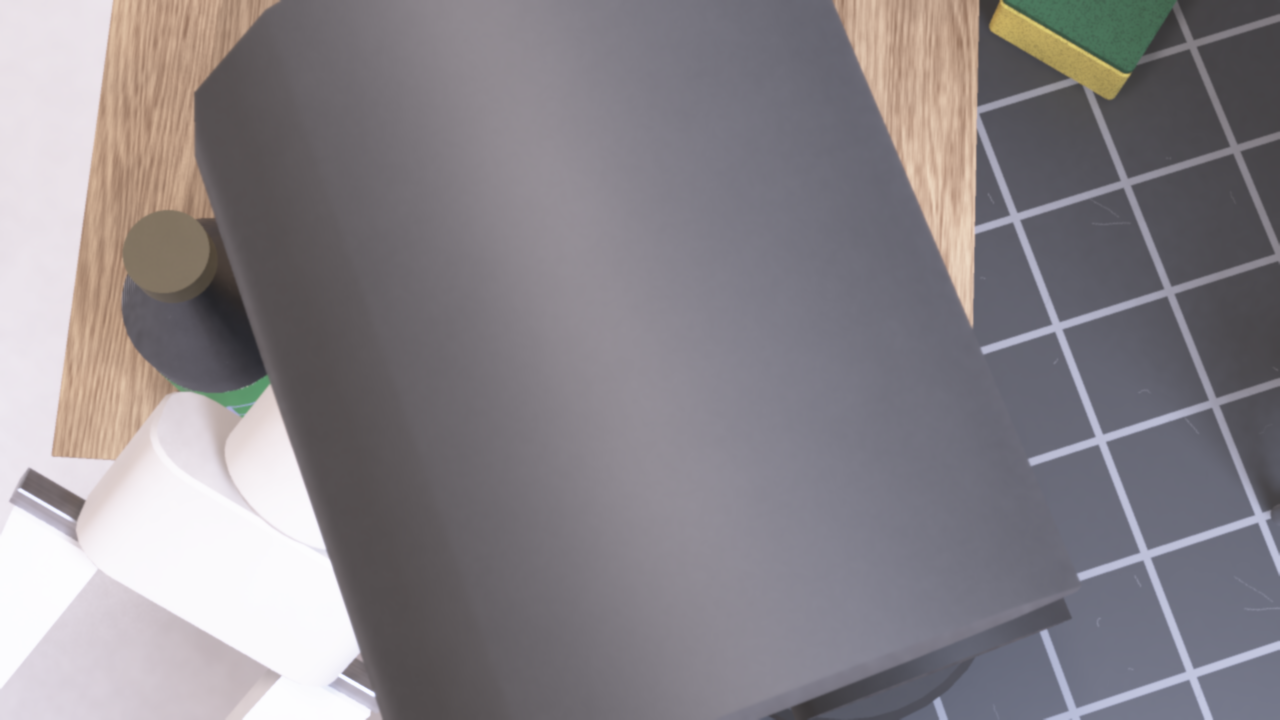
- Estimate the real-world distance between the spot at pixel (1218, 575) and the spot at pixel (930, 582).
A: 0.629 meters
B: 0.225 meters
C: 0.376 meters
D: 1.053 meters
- A
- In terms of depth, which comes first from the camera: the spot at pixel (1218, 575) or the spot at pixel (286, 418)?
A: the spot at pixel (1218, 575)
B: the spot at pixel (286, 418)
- B
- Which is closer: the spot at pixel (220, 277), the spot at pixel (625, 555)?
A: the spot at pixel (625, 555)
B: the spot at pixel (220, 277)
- A
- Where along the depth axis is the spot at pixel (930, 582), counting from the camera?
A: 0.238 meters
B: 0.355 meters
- A
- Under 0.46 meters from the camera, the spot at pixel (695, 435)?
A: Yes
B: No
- A
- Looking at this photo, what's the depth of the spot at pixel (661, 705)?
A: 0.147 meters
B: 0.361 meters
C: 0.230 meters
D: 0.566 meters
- C
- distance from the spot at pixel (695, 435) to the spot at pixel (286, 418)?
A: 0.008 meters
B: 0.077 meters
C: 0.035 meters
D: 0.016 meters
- B
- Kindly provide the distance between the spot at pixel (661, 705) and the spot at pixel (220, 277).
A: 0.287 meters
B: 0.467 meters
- B
